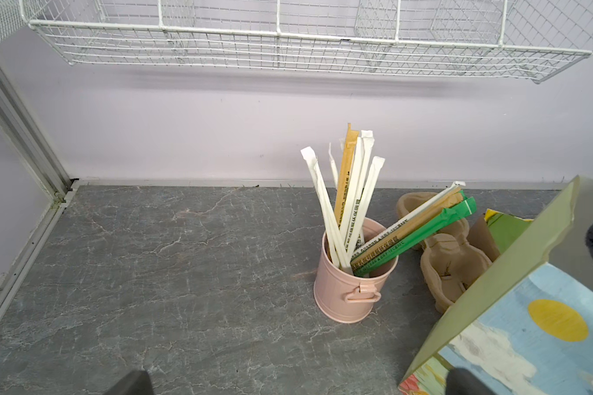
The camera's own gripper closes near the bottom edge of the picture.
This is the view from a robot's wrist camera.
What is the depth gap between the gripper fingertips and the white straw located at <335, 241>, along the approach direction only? 27.3cm
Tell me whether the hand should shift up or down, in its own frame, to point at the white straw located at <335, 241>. down
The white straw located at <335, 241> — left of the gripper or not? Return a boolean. false
